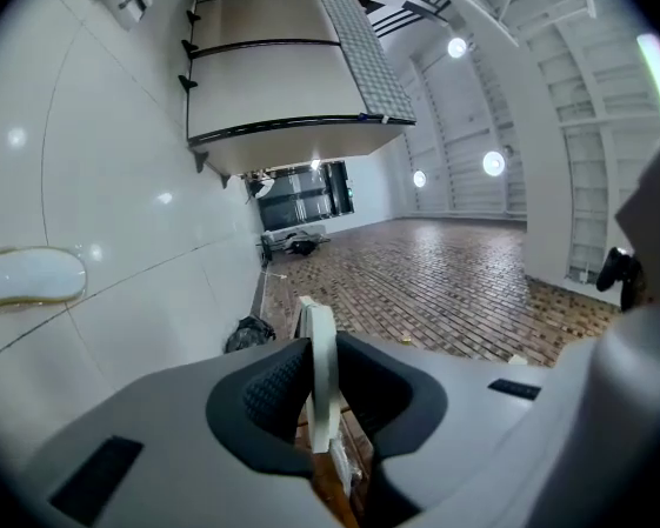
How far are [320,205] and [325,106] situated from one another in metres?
4.661

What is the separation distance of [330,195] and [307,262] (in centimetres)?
332.7

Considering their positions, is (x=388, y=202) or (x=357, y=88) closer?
(x=357, y=88)

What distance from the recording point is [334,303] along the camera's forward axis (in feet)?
5.391

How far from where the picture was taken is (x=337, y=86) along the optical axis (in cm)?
95.2

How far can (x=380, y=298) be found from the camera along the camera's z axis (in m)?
1.592

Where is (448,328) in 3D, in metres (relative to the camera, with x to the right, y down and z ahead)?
(0.782, 0.438, 1.034)

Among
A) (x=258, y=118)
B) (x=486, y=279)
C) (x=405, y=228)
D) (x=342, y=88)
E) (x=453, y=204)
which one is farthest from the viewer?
(x=453, y=204)

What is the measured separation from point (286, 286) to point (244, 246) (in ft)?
2.474

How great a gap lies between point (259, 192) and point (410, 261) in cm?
316.3

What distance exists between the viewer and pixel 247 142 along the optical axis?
1.019 meters

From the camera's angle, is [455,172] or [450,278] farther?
[455,172]

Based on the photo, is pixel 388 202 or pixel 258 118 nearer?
pixel 258 118

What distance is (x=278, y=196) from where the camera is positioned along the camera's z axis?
5124 mm

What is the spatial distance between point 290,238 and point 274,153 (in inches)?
85.30

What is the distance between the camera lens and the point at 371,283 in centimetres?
188.7

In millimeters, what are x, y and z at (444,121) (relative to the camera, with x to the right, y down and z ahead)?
(3554, -4237, 3898)

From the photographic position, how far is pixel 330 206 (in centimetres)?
561.5

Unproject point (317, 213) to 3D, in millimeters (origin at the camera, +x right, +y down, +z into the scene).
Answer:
(-415, -1643, 5574)

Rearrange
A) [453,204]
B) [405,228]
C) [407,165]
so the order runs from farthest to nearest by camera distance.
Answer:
[407,165] → [453,204] → [405,228]

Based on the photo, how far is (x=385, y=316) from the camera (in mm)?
1320

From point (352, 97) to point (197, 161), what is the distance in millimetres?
1235

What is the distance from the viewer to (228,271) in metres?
1.356
